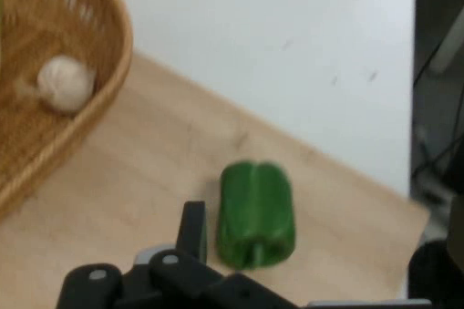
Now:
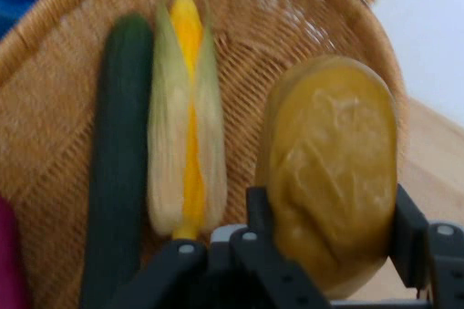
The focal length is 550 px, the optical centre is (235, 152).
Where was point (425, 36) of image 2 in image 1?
[175, 34]
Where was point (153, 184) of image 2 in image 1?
out of view
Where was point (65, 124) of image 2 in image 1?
out of view
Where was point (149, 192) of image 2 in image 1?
out of view
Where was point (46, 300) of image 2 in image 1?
out of view
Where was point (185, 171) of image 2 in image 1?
out of view
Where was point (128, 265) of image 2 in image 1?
out of view
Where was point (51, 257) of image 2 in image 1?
out of view
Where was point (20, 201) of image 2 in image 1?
out of view
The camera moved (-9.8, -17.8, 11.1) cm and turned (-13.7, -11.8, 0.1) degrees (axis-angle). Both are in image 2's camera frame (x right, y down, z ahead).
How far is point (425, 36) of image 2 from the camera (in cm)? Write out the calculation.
Same point in image 1: (175, 34)
Lens distortion: small
Without the rotation = (175, 34) rotated by (13.7, 11.8, -0.1) degrees = (289, -114)
Shift in y = -114 - 36 = -150 px
Pixels from centre = -114 - 152 = -266 px
Depth = (focal length * move down - pixels from centre * move ahead) / shift = (550 * (-17.8) - (-266) * 11.1) / (-150) = (-9790 - (-2952.6)) / (-150) = -6837.4 / (-150) = 45.6 cm
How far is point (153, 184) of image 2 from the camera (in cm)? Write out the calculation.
Same point in image 1: out of view, so can't triangulate
Estimated depth ≈ 34.9 cm
